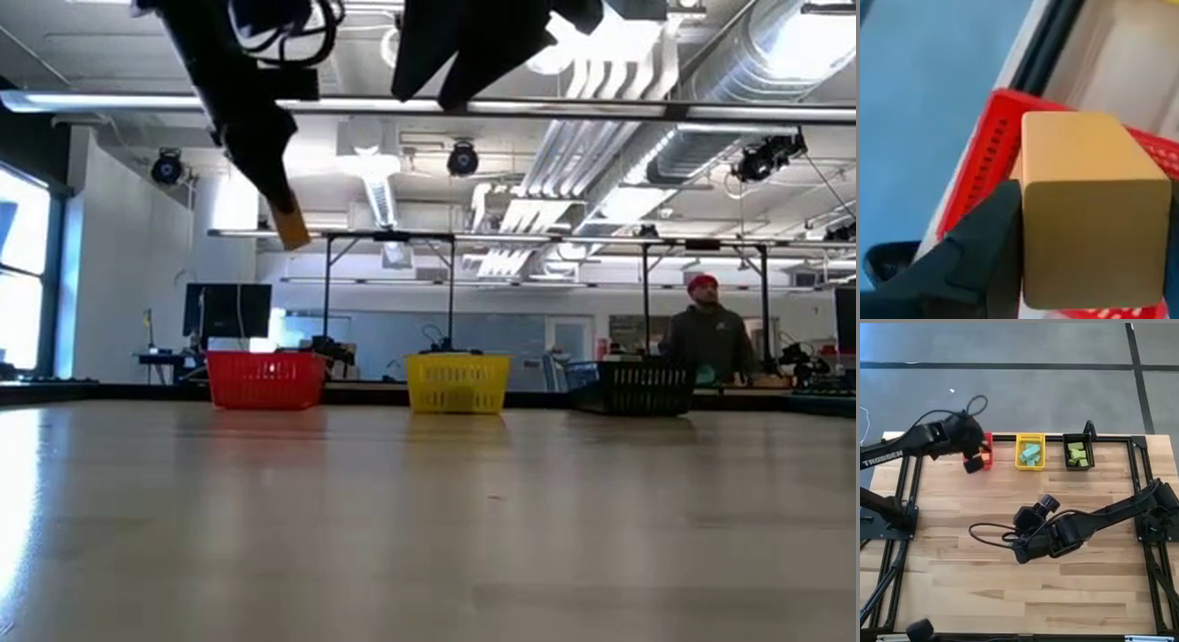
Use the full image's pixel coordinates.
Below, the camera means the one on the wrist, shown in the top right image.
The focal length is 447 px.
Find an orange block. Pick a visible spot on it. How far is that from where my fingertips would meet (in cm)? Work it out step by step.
Where the fingertips would meet: pixel (1087, 202), depth ~ 11.0 cm
Orange block: pixel (1091, 204), depth ~ 8.6 cm
Ahead = object depth - fingertip depth = 8.6 - 11.0 = -2.4 cm
Right of the fingertips ~ -0.1 cm
Down from the fingertips ~ -0.4 cm
Straight-line distance = sqrt(ahead**2 + right**2 + down**2) = sqrt((-2.4)**2 + (-0.1)**2 + (-0.4)**2) = 2.4 cm
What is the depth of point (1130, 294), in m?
0.09
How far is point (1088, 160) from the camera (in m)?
0.10
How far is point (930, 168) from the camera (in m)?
1.41
